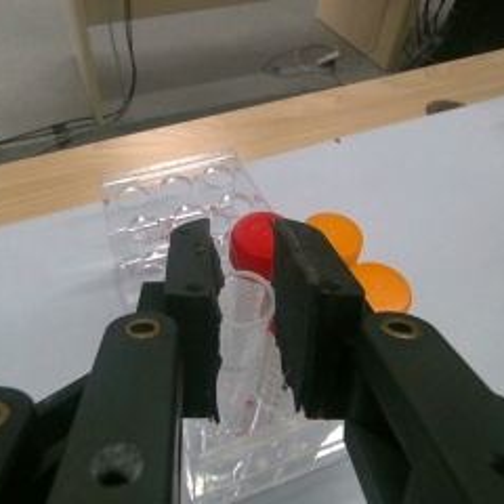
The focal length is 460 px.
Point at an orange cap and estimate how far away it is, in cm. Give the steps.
Pixel: (339, 227)
Opposite edges: (320, 212), (359, 251)
Apparent span = sqrt((359 - 320)**2 + (251 - 212)**2) = 55 px
Physical span ~ 1.9 cm
Depth = focal length * physical span / apparent span = 460 * 1.9 / 55 = 15.9 cm
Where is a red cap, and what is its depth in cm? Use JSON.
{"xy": [253, 229], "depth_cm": 13.2}
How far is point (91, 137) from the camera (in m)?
1.537
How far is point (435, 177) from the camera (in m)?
0.352
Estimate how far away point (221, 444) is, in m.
0.151
